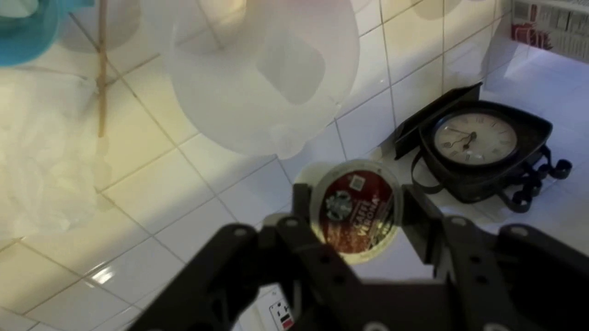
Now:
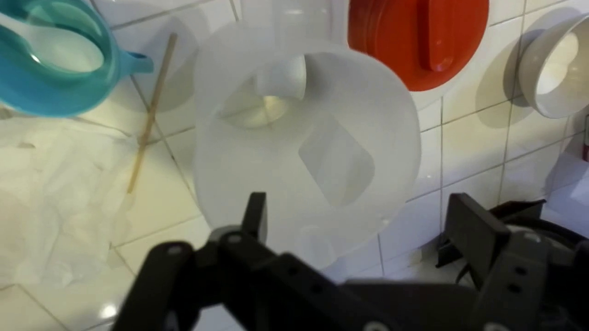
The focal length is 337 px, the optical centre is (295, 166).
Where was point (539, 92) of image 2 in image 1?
out of view
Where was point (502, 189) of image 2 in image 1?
[444, 79]
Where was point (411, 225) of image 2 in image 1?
[368, 125]
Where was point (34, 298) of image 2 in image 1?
[37, 251]
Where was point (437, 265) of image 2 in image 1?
[395, 158]
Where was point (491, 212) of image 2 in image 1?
[436, 102]
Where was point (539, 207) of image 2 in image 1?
[477, 89]
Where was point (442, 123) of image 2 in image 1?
[383, 22]
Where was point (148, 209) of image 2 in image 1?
[123, 149]
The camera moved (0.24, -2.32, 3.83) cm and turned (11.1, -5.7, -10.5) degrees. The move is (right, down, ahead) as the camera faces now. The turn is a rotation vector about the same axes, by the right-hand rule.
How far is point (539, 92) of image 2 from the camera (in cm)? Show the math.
Same point in image 1: out of view, so can't triangulate
Depth by eye ~ 44.6 cm
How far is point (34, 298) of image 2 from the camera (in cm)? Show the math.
Same point in image 1: (37, 251)
Lens distortion: small
Without the rotation = (37, 251) rotated by (-11.1, 5.7, 10.5) degrees = (58, 269)
Parallax in y = 269 - 298 = -29 px
Pixels from centre = 269 - 166 = 103 px
Depth = (focal length * move down - pixels from centre * move ahead) / parallax = (337 * (-2.32) - 103 * 3.83) / (-29) = (-781.84 - 394.49) / (-29) = -1176.33 / (-29) = 40.6 cm
